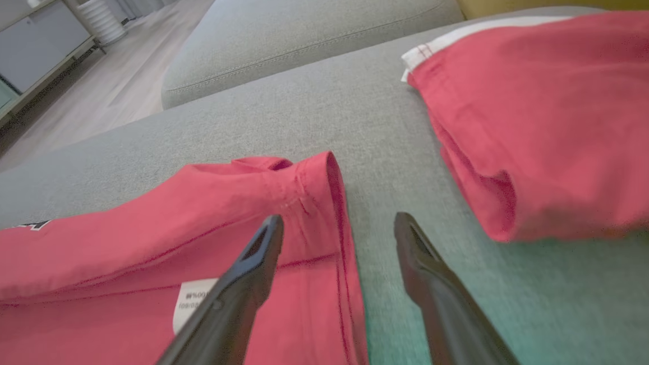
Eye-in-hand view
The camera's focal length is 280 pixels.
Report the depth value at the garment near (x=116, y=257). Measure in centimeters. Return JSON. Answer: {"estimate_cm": 13.5}
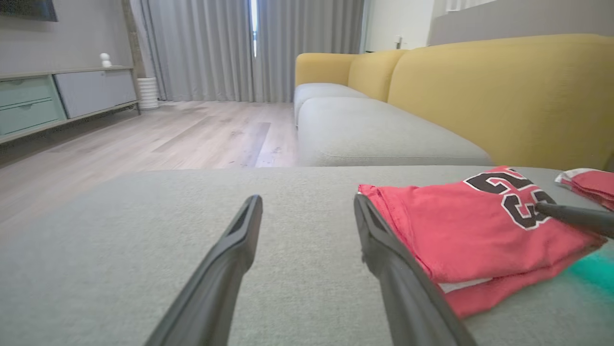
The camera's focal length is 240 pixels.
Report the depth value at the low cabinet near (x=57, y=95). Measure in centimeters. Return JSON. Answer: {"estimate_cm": 155.8}
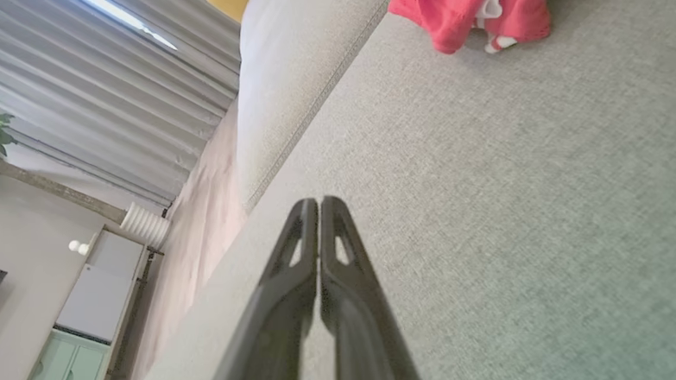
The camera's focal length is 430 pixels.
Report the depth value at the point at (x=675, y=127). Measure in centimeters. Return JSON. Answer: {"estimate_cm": 14.0}
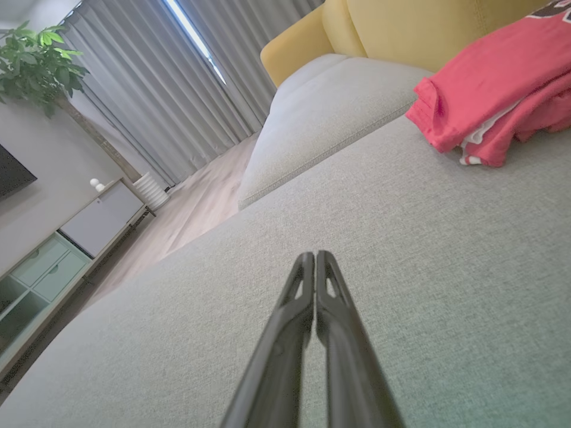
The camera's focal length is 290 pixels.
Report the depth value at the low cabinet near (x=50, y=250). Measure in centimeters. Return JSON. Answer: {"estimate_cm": 206.7}
